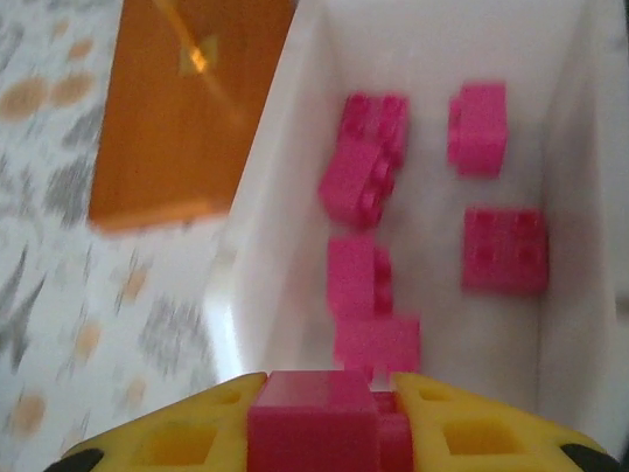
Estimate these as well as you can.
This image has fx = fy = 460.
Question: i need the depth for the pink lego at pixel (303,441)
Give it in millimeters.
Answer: 61

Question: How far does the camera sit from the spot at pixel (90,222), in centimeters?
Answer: 24.5

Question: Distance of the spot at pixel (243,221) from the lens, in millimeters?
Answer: 153

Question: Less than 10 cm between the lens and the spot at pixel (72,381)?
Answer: nope

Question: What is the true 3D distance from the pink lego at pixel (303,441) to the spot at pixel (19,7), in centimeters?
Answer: 45.5

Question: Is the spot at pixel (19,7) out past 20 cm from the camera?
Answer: yep

